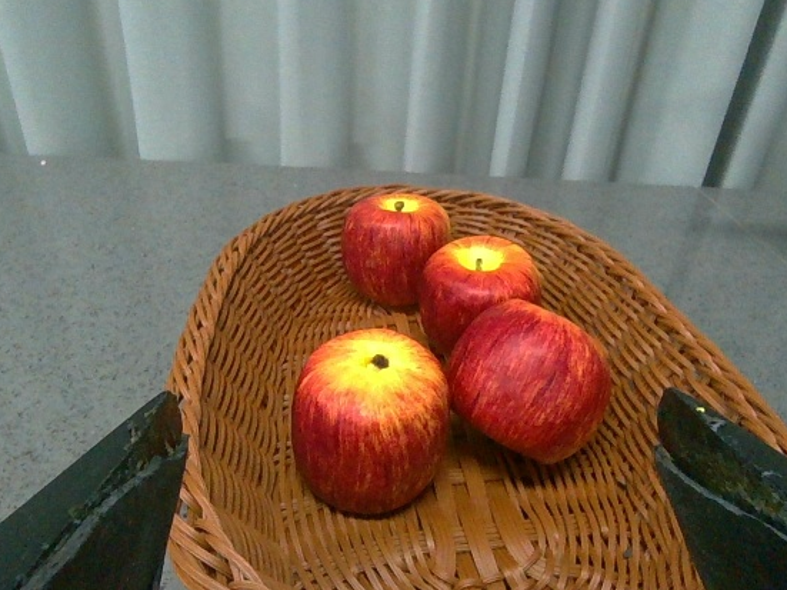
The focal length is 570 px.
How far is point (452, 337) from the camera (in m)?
0.302
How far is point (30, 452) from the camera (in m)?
0.278
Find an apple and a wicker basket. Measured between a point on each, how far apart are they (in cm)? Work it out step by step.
Apple: at (369, 405), depth ≈ 21.8 cm
Wicker basket: at (509, 533), depth ≈ 23.5 cm
Difference across the image ≈ 8.2 cm
Depth difference = 23.5 - 21.8 = 1.7 cm
Distance = sqrt(difference across the image^2 + depth difference^2) = sqrt(8.2^2 + 1.7^2) = 8.4 cm
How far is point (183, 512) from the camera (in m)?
0.181
